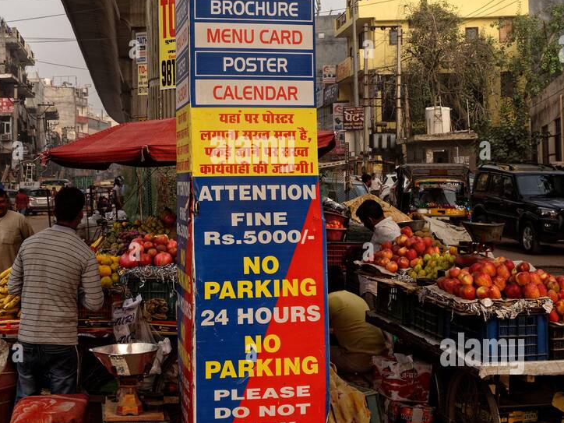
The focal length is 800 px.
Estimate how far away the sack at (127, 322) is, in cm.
673.4
